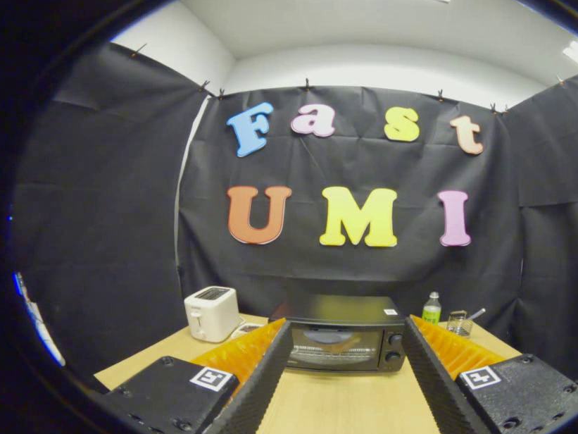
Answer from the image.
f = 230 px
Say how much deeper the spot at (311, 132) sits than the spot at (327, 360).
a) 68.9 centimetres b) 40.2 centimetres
a)

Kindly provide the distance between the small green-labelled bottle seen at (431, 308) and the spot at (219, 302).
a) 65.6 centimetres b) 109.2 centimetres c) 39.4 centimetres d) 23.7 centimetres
a)

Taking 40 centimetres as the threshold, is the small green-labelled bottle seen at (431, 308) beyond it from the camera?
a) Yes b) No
a)

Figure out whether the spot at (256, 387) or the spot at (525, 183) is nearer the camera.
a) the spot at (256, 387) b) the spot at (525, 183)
a)

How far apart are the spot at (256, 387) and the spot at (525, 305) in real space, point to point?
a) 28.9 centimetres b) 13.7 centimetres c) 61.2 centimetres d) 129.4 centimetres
d)

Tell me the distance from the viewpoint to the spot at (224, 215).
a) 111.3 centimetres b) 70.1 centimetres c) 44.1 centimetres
a)

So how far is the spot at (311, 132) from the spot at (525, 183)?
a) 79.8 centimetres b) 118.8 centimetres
b)

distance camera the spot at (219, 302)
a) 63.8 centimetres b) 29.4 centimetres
a)

